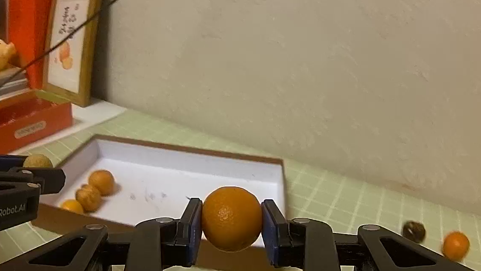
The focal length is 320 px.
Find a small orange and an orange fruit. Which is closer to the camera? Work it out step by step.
Small orange: pixel (457, 244), depth: about 33.6 cm
Orange fruit: pixel (231, 211), depth: about 12.9 cm
Comparison: 12.9 < 33.6
Closer to the camera: orange fruit
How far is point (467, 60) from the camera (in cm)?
41.5
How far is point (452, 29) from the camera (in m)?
0.415
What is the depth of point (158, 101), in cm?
76.3
